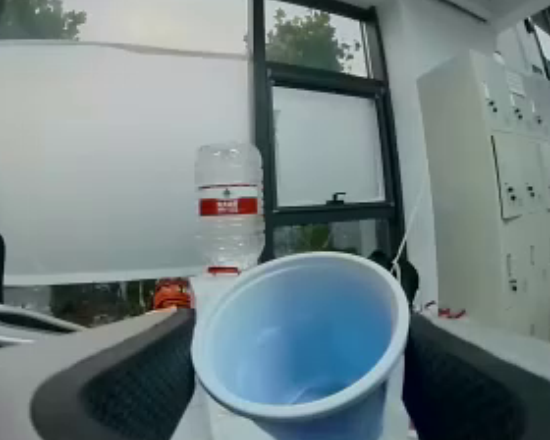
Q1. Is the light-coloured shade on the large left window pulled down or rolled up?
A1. It is pulled down over most of the window.

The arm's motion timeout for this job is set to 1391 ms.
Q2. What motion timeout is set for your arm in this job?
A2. 1391 ms

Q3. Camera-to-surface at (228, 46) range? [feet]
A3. about 4.9 feet

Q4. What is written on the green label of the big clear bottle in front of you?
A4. The label on the big clear bottle is red and white, not green.

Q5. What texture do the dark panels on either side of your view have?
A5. They have a mesh-like, woven-looking texture.

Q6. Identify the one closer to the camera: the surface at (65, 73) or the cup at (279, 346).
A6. the cup at (279, 346)

